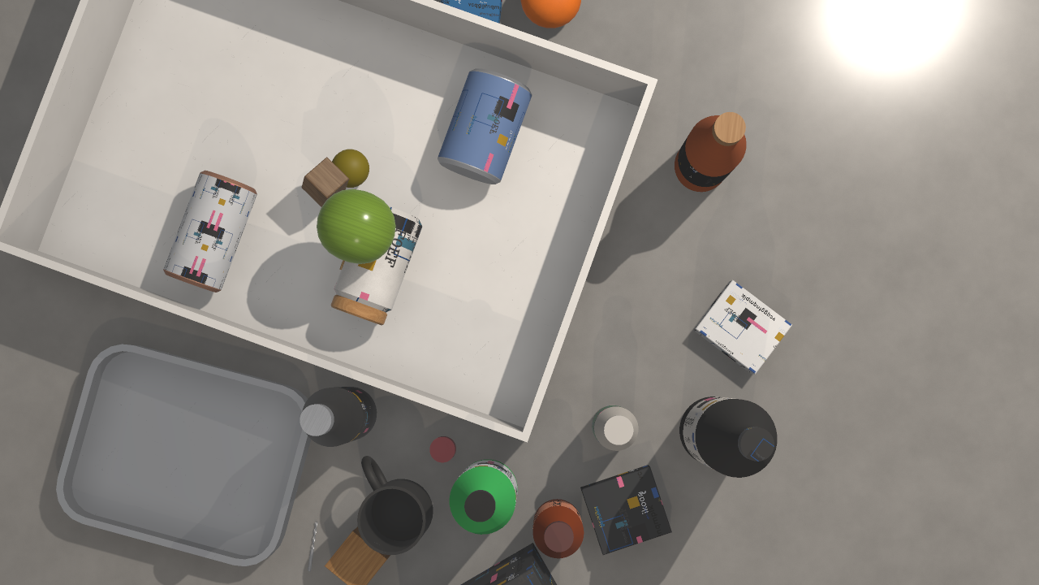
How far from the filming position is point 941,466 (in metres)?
1.48

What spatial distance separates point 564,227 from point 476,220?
0.325 ft

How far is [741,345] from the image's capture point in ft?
4.81

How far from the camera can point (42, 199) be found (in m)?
1.47

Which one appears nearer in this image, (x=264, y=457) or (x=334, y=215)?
(x=334, y=215)

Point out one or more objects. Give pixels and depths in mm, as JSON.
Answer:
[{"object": "bottle", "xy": [338, 415], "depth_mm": 1305}]

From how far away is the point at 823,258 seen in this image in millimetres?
1497

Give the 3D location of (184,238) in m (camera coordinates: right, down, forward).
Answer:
(-0.362, -0.058, 1.444)

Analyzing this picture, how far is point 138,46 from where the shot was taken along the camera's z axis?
1.52 meters

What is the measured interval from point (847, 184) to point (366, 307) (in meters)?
0.56

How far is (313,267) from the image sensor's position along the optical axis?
1.50 meters

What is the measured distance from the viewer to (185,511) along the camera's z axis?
1487 millimetres

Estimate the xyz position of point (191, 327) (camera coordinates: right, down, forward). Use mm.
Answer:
(-369, 40, 1503)

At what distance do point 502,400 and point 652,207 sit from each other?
27.5cm

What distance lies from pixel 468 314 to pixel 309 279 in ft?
0.60

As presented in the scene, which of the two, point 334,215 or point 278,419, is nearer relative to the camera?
point 334,215

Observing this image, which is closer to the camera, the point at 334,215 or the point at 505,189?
the point at 334,215

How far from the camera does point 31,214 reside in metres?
1.46
